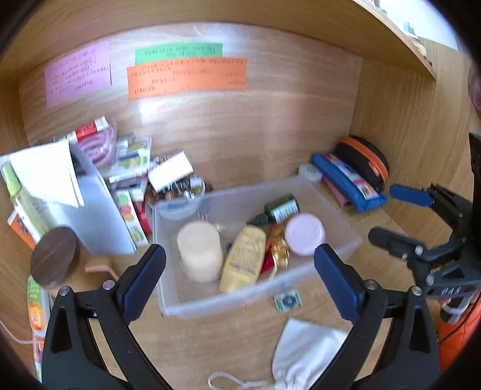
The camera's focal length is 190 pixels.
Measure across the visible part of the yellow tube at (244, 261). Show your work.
Real size ≈ 5.0 cm
Opposite edges: (227, 255), (262, 267)
Apparent size = √((262 − 227)² + (267 − 255)²) = 37 px
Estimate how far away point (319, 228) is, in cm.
24.6
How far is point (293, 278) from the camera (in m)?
0.187
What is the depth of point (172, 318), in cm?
18.8
